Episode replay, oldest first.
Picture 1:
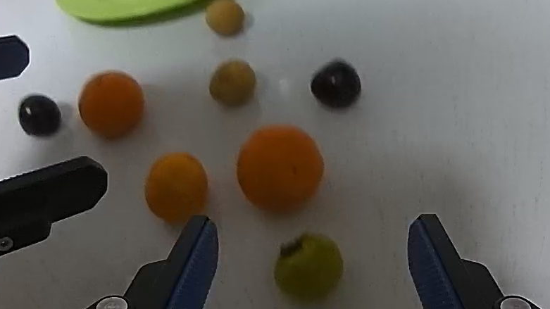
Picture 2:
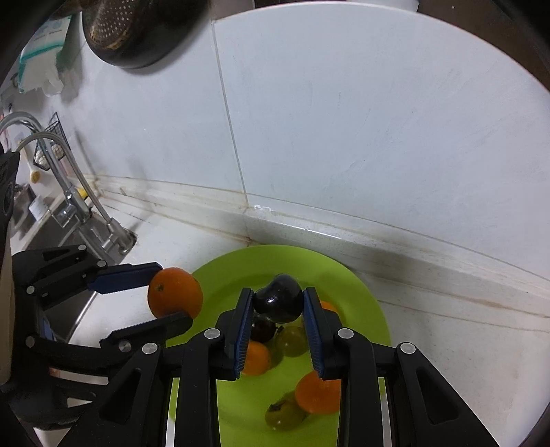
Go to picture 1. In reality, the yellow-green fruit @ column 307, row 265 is 3cm wide.
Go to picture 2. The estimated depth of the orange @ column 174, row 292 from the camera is 12cm.
